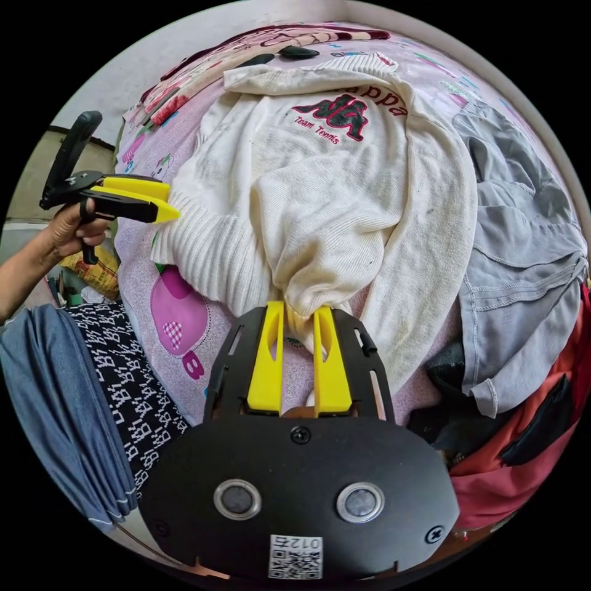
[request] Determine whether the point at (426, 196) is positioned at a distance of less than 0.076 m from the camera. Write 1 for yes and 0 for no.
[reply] 0
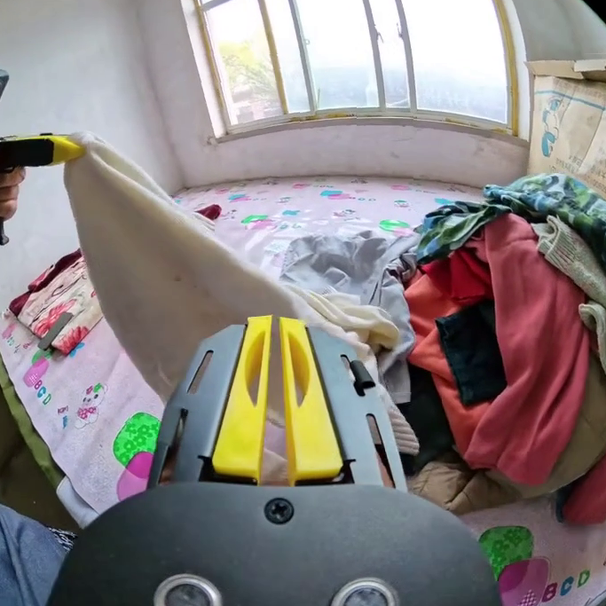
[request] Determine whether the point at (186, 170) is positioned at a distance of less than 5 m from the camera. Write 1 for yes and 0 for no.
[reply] 1
